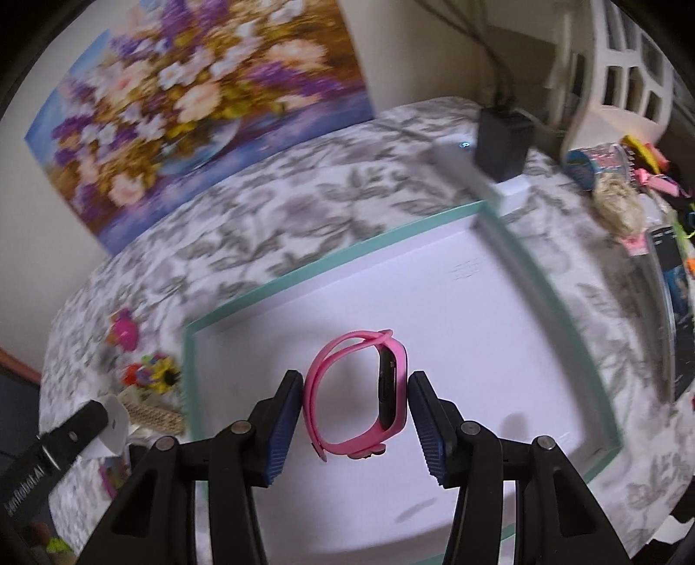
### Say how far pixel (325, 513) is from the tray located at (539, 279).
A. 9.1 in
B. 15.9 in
A

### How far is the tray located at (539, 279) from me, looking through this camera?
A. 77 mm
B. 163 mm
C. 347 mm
B

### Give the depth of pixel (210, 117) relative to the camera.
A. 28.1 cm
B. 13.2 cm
A

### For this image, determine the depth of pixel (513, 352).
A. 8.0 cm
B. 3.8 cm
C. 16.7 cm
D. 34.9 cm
C

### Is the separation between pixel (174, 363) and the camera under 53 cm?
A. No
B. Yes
B

